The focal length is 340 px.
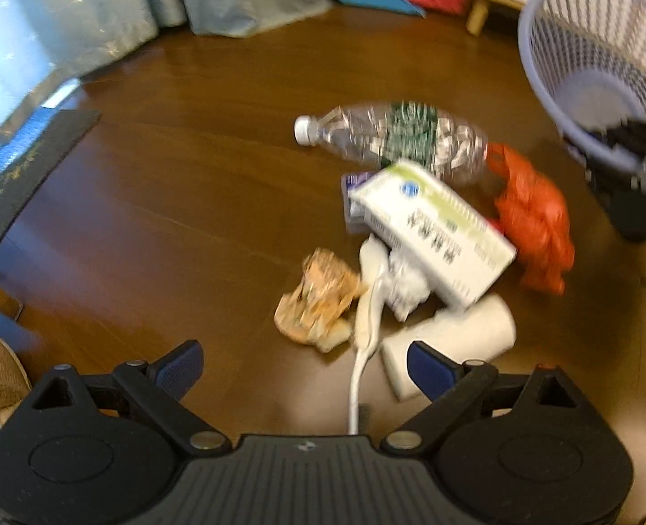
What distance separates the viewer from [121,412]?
7.9 centimetres

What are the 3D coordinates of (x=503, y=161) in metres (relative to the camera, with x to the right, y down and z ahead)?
(0.170, -0.095, 0.274)

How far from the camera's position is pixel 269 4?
54.8 centimetres

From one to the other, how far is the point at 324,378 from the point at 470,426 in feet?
0.59

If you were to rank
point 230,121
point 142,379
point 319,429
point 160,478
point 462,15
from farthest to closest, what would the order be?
point 462,15 → point 230,121 → point 319,429 → point 142,379 → point 160,478

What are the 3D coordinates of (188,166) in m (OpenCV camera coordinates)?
(-0.152, -0.110, 0.351)

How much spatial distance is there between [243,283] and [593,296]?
34.7cm

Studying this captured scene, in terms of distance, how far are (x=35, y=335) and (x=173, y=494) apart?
1.164 feet

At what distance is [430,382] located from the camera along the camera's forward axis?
112mm

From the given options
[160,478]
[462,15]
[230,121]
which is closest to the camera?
[160,478]

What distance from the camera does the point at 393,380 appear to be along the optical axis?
227 mm

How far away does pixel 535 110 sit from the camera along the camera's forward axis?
41.2 cm

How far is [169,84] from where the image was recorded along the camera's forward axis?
473mm

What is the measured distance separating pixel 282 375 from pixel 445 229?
0.17m

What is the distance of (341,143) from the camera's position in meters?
0.33

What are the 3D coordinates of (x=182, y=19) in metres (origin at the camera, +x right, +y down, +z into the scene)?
(-0.288, -0.512, 0.520)

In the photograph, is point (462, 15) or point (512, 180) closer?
point (512, 180)

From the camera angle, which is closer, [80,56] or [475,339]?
[475,339]

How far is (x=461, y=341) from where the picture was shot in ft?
0.75

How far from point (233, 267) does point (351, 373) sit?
0.434 ft

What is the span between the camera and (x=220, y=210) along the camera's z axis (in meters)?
0.31

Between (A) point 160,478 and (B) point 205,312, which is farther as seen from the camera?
(B) point 205,312

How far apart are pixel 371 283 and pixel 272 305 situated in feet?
0.26
